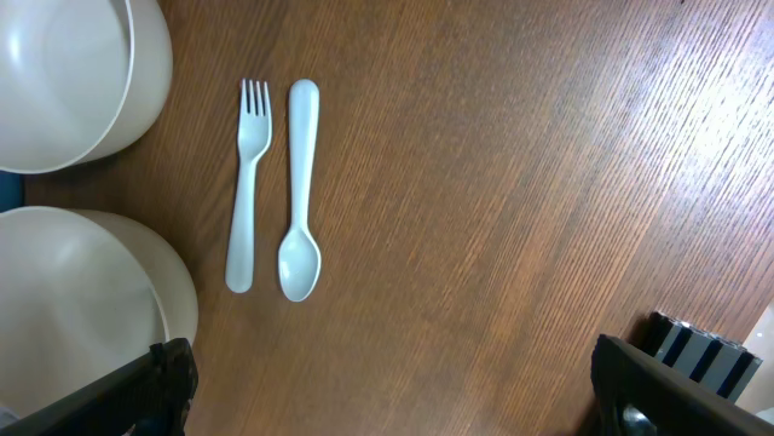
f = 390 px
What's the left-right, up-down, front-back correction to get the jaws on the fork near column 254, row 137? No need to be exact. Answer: 96 mm left; 4 mm up; 213 mm forward
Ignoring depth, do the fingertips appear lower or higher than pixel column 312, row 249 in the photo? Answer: lower
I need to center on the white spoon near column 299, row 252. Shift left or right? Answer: left
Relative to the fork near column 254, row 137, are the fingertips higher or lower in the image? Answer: lower
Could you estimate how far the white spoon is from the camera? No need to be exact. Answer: 295 mm
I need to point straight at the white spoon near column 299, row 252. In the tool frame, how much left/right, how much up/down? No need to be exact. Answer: 64 mm left; 76 mm down
